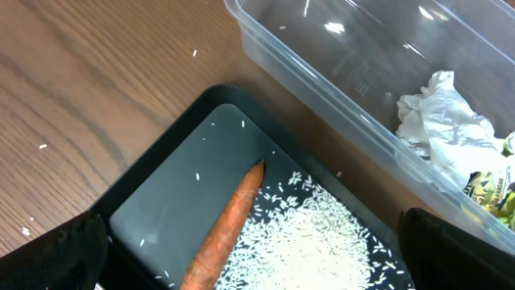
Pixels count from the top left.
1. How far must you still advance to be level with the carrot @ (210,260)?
11.2 cm
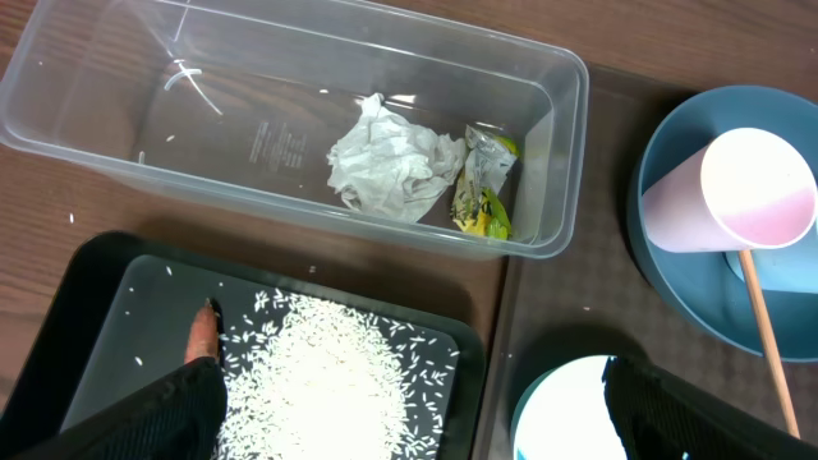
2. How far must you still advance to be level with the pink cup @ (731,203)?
17.5 cm
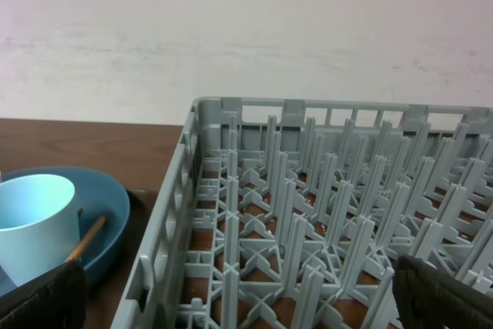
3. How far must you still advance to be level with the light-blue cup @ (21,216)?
16.6 cm
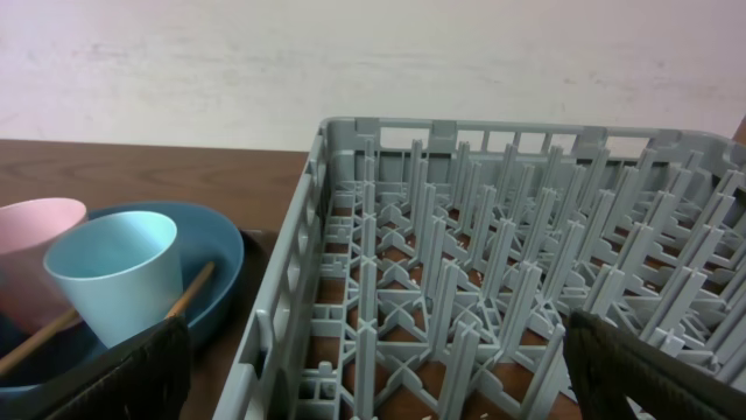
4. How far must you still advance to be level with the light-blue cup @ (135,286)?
12.2 cm
